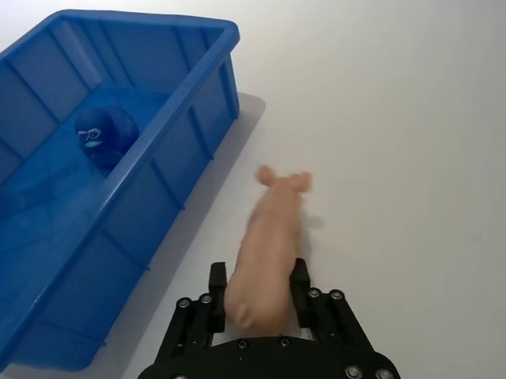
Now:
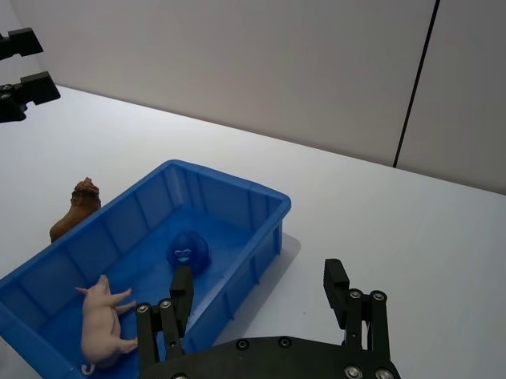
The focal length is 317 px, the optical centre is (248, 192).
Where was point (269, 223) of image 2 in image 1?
[207, 58]
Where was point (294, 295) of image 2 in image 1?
[264, 163]
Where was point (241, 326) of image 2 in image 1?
[197, 214]
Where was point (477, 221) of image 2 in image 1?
[494, 33]
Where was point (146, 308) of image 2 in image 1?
on the gripper
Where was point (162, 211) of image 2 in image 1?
[70, 93]
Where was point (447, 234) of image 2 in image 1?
[456, 55]
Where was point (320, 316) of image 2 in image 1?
hidden
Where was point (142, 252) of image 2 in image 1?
[52, 151]
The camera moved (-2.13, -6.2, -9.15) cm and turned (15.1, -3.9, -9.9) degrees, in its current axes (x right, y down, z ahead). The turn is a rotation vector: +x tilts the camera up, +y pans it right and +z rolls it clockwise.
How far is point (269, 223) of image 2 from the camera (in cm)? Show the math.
Same point in image 1: (207, 58)
Lens distortion: small
Corrected for the turn = (207, 58) rotated by (-15.1, 3.9, 9.9) degrees = (246, 146)
Shift in y = 146 - 223 = -77 px
Pixels from centre = 146 - 192 = -46 px
Depth = (focal length × move down - pixels from centre × move ahead) / shift = (317 × (-6.2) - (-46) × (-9.15)) / (-77) = (-1965.4 - 420.9) / (-77) = -2386.3 / (-77) = 31.0 cm
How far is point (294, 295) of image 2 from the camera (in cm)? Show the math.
Same point in image 1: (264, 163)
Lens distortion: small
Corrected for the turn = (264, 163) rotated by (-15.1, 3.9, 9.9) degrees = (284, 252)
Shift in y = 252 - 295 = -43 px
Pixels from centre = 252 - 192 = 60 px
Depth = (focal length × move down - pixels from centre × move ahead) / shift = (317 × (-6.2) - 60 × (-9.15)) / (-43) = (-1965.4 - (-549)) / (-43) = -1416.4 / (-43) = 32.9 cm
